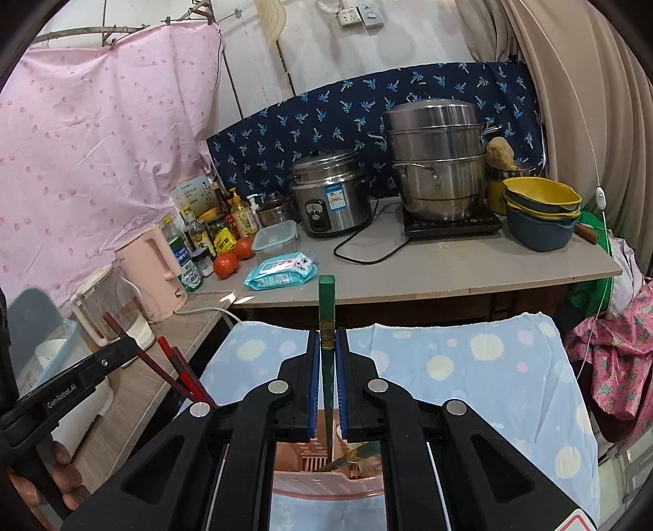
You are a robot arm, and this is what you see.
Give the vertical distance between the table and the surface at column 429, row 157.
About 22.3 cm
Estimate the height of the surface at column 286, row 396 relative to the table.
About 28.7 cm
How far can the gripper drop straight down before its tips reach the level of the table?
About 25.4 cm
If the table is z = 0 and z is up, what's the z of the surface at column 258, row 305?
About 0.0 cm
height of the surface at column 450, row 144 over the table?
About 25.2 cm
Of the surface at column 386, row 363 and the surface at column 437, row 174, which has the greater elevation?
The surface at column 437, row 174
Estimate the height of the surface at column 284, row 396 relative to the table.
About 28.8 cm
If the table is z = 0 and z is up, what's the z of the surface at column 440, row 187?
About 14.4 cm
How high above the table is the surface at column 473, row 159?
About 20.7 cm
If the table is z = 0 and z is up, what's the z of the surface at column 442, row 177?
About 17.1 cm
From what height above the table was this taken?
About 35.5 cm
